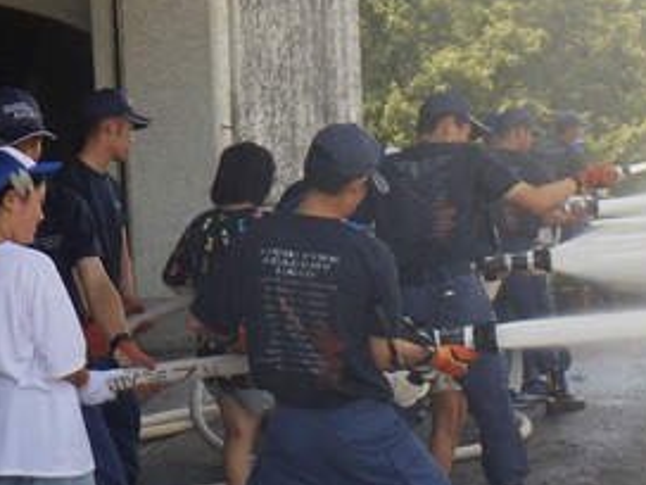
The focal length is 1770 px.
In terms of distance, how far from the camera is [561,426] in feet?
35.1

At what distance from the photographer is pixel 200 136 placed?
13.7m

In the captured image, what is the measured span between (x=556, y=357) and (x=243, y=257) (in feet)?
19.9

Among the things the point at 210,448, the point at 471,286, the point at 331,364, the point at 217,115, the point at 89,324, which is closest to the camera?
the point at 331,364

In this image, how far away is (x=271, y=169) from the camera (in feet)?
23.0

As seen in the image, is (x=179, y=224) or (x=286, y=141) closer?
(x=179, y=224)

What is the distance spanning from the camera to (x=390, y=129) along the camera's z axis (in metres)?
44.9

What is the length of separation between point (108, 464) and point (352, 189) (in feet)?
4.53

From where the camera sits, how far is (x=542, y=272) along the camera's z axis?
1004 centimetres

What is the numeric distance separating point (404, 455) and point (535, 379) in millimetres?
6274

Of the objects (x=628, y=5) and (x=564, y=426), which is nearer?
(x=564, y=426)

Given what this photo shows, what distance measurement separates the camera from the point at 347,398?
17.5 feet

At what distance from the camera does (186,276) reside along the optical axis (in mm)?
7217

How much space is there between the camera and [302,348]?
5322 millimetres

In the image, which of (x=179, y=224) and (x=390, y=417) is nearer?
(x=390, y=417)

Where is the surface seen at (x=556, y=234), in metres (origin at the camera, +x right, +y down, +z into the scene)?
(1.60, -0.06, 12.15)

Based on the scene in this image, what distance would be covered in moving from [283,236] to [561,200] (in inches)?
107

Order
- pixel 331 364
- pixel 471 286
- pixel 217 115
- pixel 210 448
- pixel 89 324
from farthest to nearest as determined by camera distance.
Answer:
pixel 217 115
pixel 210 448
pixel 471 286
pixel 89 324
pixel 331 364

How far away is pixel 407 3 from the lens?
45331mm

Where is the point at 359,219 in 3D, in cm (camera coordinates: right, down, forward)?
(16, -10, 761)

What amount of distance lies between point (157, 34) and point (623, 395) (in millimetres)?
4675

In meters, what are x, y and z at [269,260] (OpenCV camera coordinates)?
(-0.16, 0.05, 5.38)

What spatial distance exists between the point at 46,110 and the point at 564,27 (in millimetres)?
28515
